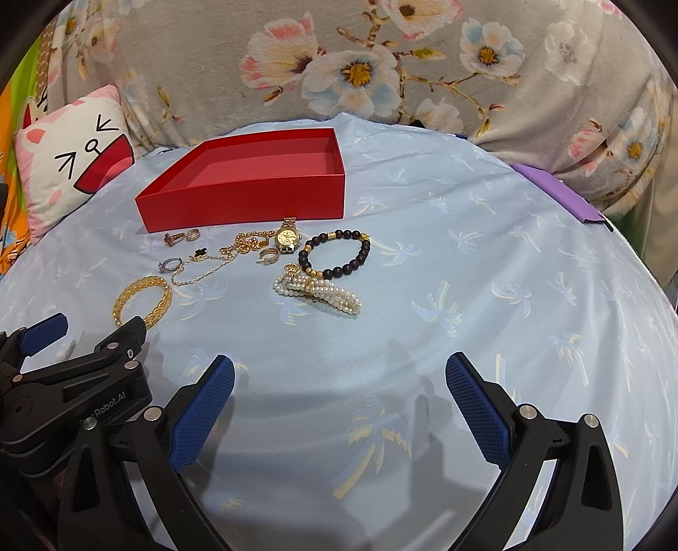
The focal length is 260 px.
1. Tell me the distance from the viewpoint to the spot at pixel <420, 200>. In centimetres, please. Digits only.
30.8
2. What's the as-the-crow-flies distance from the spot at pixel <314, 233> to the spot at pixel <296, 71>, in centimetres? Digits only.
46.3
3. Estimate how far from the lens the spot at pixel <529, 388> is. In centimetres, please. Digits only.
13.2
